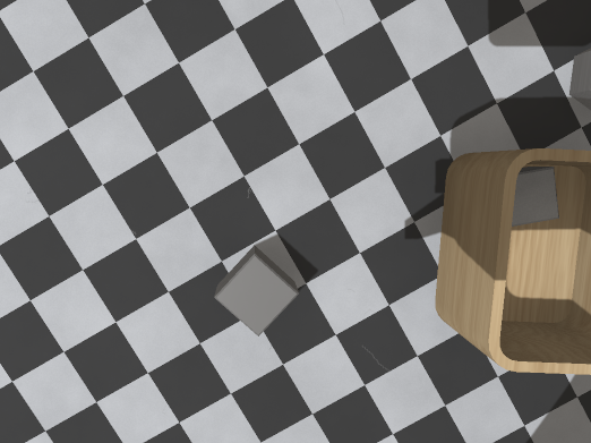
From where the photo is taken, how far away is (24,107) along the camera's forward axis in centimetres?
30.3

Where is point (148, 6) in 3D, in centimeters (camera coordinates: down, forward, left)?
(-12.4, 30.3, 8.5)

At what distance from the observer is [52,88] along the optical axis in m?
0.303

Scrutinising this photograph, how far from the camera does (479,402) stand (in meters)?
0.345

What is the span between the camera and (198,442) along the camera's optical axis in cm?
33.3

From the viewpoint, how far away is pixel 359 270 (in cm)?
33.0

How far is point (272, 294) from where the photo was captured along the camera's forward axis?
11.52 inches

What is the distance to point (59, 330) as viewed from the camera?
1.043 ft

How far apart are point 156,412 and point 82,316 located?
7.7 centimetres

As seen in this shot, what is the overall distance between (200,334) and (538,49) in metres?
0.265

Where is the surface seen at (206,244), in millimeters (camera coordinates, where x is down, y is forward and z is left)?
(14, 320, 55)

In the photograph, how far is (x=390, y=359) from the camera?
338mm
